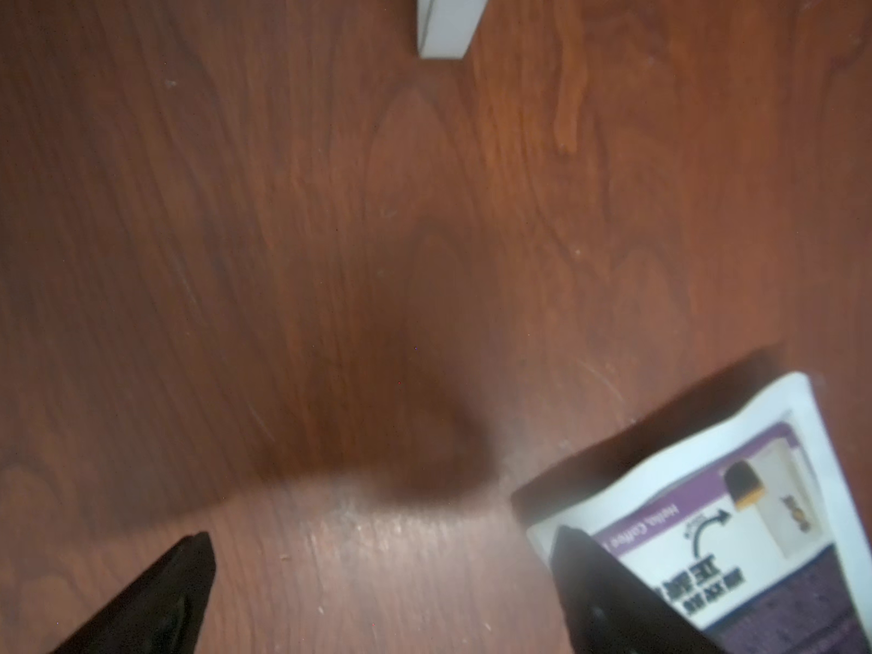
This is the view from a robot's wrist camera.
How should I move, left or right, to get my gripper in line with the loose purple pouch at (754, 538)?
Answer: My answer: right.
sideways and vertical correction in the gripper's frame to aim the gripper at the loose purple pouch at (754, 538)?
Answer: It's 12.3 cm right and 2.3 cm down in the gripper's frame.
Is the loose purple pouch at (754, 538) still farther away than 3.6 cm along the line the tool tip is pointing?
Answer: no
